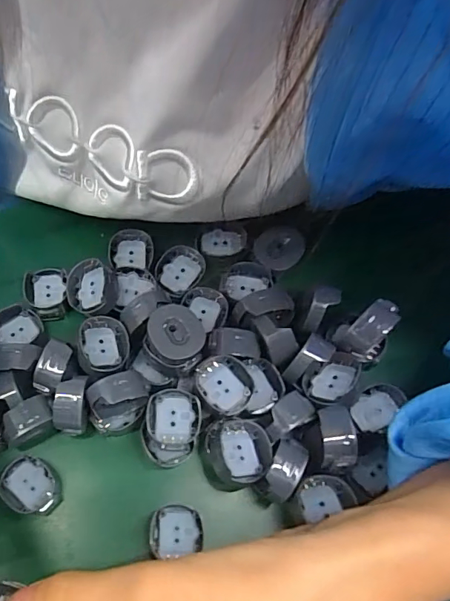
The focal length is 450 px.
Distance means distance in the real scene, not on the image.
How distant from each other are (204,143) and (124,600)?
0.169m

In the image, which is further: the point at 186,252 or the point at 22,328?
the point at 186,252

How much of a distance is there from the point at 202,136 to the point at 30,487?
0.171 m

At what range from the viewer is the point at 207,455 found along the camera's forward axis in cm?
20.8

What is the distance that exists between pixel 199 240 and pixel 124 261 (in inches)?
1.76

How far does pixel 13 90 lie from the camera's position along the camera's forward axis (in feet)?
0.680

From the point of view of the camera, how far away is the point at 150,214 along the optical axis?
9.28 inches

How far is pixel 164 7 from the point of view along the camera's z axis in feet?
0.547

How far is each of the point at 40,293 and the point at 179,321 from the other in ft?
0.280

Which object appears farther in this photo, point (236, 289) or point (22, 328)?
point (236, 289)

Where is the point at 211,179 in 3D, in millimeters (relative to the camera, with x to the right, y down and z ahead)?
(-10, -48, 212)

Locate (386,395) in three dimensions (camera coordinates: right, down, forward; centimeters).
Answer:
(7.6, 5.1, 24.2)

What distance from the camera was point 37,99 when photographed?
20.9 cm

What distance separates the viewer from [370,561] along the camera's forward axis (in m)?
0.119

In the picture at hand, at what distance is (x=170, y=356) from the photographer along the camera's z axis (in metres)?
0.205

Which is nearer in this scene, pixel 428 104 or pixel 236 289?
pixel 428 104

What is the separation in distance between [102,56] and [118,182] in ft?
0.163

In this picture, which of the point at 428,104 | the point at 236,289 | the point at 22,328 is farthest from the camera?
the point at 236,289

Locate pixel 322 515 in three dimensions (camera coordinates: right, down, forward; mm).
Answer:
(40, 96, 196)

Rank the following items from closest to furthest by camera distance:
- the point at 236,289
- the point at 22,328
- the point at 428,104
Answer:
the point at 428,104, the point at 22,328, the point at 236,289

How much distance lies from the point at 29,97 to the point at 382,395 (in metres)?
0.219

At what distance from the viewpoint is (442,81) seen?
0.489ft

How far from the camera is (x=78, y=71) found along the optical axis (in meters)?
0.199
